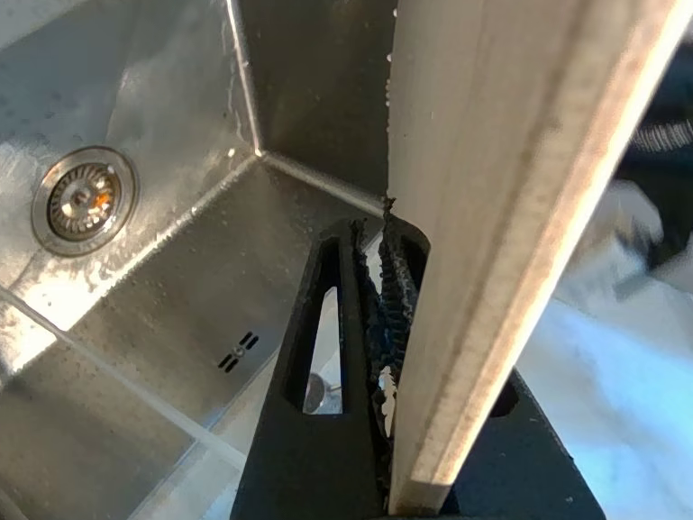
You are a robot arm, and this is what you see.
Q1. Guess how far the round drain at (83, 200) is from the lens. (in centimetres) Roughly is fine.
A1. 56

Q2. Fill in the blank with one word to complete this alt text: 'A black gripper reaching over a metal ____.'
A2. Sink

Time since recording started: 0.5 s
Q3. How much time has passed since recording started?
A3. 0.5 s

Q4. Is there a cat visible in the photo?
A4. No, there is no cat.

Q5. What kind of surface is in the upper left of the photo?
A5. It is a shiny, wet-looking stainless steel surface.

